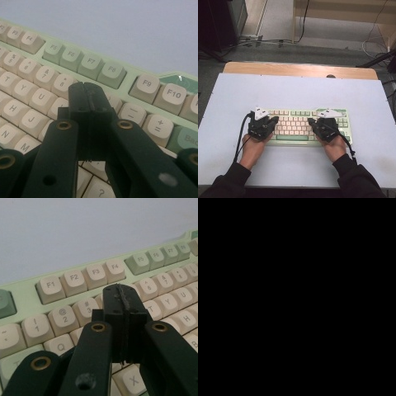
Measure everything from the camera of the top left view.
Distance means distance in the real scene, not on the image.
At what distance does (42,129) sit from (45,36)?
99 mm

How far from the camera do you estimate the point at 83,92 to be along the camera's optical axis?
0.313 ft

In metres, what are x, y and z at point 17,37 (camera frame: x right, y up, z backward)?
(-0.079, 0.060, -0.164)

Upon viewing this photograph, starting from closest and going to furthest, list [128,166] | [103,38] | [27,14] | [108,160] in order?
[128,166], [108,160], [103,38], [27,14]

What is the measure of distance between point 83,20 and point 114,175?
220 millimetres

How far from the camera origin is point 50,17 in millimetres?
244

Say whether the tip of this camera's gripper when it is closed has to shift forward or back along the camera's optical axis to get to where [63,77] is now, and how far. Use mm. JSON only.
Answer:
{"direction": "forward", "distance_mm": 30}

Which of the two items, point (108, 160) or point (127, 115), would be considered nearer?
point (108, 160)

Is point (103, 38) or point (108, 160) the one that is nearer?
point (108, 160)

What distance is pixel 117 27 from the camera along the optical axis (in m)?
0.234

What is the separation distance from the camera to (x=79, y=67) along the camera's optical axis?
15.0 centimetres

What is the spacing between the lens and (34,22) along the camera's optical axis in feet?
0.781

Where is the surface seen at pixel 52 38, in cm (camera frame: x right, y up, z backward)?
(-4.6, 6.1, -17.4)

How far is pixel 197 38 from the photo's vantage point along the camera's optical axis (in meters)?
0.227

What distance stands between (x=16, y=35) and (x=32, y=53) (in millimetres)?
26

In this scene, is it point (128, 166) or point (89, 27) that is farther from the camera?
point (89, 27)

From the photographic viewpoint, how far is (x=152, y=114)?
0.128m

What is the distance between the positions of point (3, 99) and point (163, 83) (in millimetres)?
125

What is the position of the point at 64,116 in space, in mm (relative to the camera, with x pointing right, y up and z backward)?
(-17, -9, -86)

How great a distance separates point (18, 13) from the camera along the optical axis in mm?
249

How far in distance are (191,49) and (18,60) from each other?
186 millimetres

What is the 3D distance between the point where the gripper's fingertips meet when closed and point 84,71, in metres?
0.047

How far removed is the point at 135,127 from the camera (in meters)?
0.076

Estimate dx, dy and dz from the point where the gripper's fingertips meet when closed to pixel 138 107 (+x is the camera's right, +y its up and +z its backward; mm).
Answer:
(36, 0, -18)

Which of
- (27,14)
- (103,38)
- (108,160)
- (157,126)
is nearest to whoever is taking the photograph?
(108,160)

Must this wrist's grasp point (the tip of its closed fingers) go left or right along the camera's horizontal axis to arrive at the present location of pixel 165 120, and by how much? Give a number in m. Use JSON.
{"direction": "right", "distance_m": 0.052}

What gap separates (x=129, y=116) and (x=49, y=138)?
0.245ft
